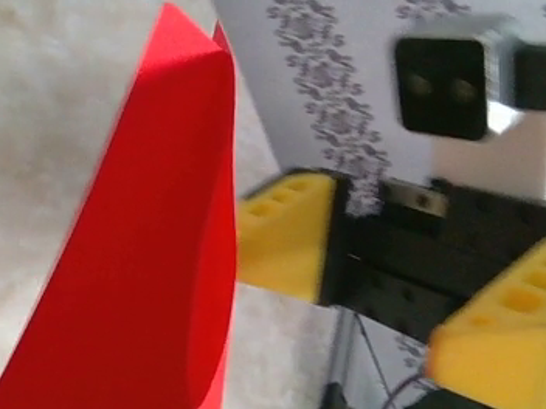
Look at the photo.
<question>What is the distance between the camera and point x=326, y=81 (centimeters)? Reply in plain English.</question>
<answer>Seen from the camera, point x=326, y=81 lies at a depth of 73.4 cm.</answer>
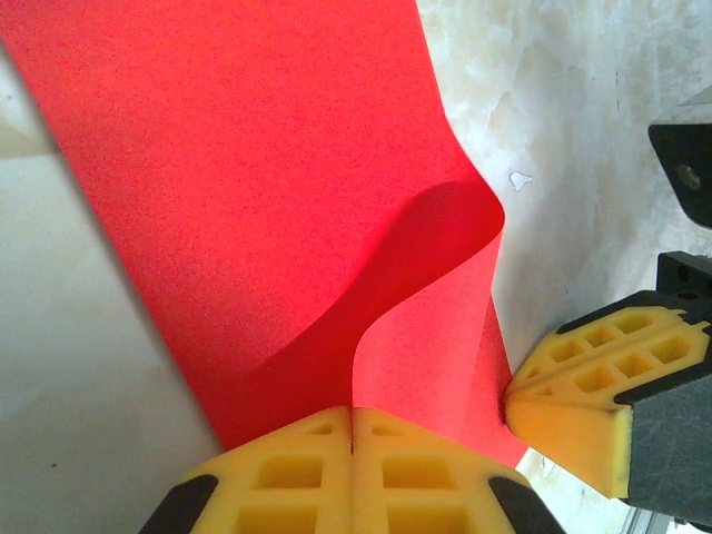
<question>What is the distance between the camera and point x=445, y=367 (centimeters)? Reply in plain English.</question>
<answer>Seen from the camera, point x=445, y=367 lies at a depth of 12.1 cm.</answer>
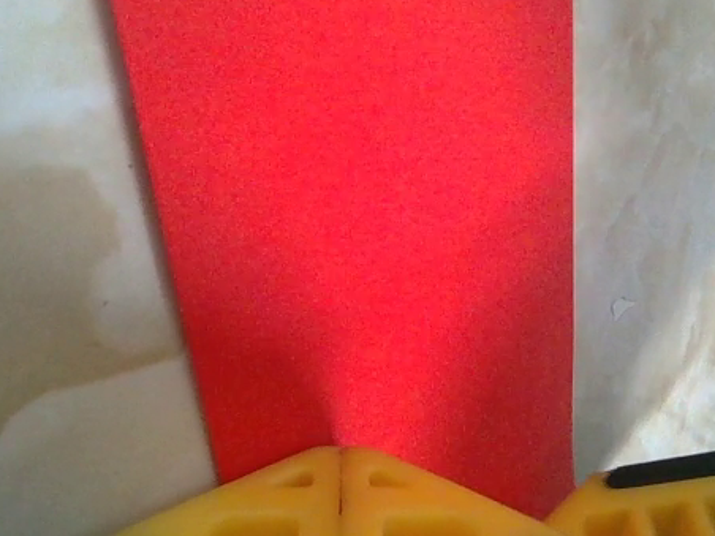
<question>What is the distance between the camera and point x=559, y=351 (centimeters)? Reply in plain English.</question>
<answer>Seen from the camera, point x=559, y=351 lies at a depth of 14.7 cm.</answer>
